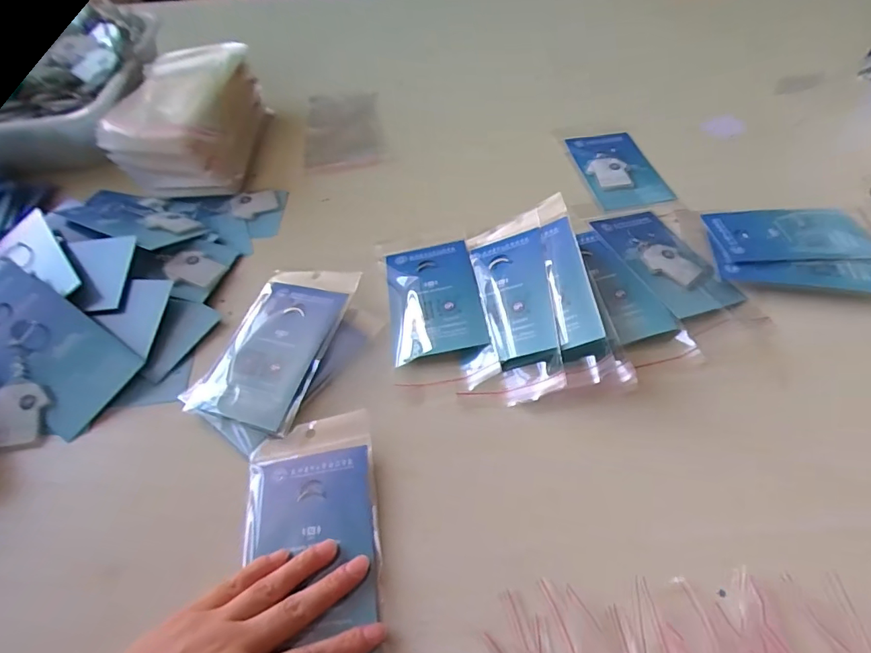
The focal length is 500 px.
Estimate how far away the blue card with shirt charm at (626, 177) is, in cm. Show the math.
Endpoints: (563, 141), (675, 199)
Physical size ≈ 14.4 cm
Size in the image = √((675 − 563)² + (199 − 141)²) = 126 px
Distance from the camera = focal length × physical size / size in the image = 500 × 14.4 / 126 = 57.1 cm
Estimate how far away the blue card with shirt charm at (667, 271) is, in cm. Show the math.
Endpoints: (589, 223), (745, 299)
Physical size ≈ 16.0 cm
Size in the image = √((745 − 589)² + (299 − 223)²) = 174 px
Distance from the camera = focal length × physical size / size in the image = 500 × 16.0 / 174 = 46.0 cm
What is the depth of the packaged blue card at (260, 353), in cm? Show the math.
Endpoints: (183, 409), (361, 273)
Physical size ≈ 19.3 cm
Size in the image = √((361 − 183)² + (409 − 273)²) = 224 px
Distance from the camera = focal length × physical size / size in the image = 500 × 19.3 / 224 = 43.1 cm
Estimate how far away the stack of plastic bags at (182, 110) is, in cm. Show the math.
Endpoints: (100, 120), (266, 120)
Physical size ≈ 20.8 cm
Size in the image = 266 − 100 = 166 px
Distance from the camera = focal length × physical size / size in the image = 500 × 20.8 / 166 = 62.7 cm
